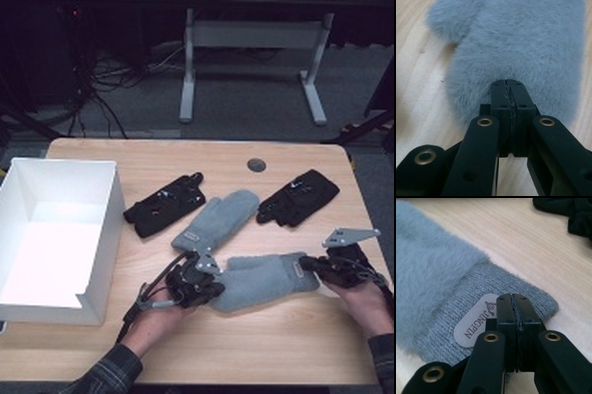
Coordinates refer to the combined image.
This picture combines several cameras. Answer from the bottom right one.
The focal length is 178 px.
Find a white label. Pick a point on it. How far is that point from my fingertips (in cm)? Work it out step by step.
Where the fingertips would meet: at (510, 306), depth ≈ 11.2 cm
White label: at (474, 320), depth ≈ 10.9 cm
Ahead = object depth − fingertip depth = 10.9 − 11.2 = -0.3 cm
Right of the fingertips ≈ -2.2 cm
Down from the fingertips ≈ 0.9 cm
Total distance = √(ahead² + right² + down²) = √((-0.3)² + (-2.2)² + 0.9²) = 2.4 cm
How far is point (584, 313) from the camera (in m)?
0.136
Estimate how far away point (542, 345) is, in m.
0.065
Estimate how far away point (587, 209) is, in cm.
16.5
